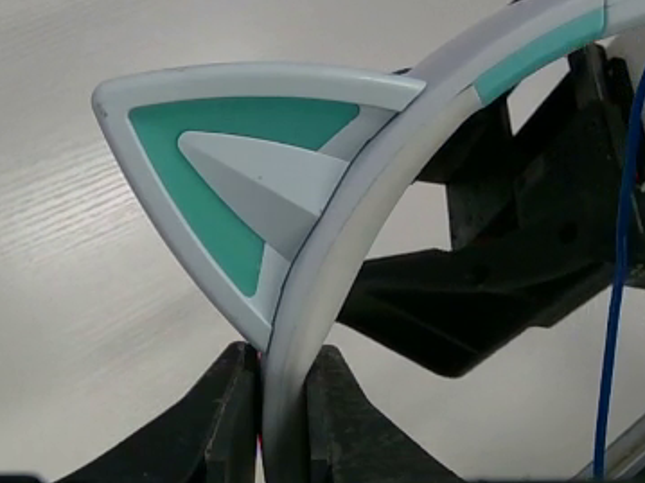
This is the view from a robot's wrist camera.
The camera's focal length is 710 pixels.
If I'm looking through this camera, how far away is pixel [247, 252] in cm? Answer: 11.8
When you look at this photo, can you tell me which of the two, pixel [162, 383] or pixel [178, 81], is positioned farther away from the camera that took it? Answer: pixel [162, 383]
Depth estimate for pixel [164, 352], please. In cm, please. Answer: 44.3
How far would I have to move to get from pixel [164, 352] to pixel [593, 52] in a straight line in cm? Answer: 30.7
Of pixel [593, 52] and pixel [521, 347], is the latter farther from the camera? Answer: Yes
pixel [241, 121] further than 5.5 centimeters from cam Answer: Yes
What is the direct line distance between pixel [521, 347] and pixel [247, 252] in cm? Answer: 46.8
How far is pixel [241, 121] to pixel [178, 81] in cm? Answer: 1.1
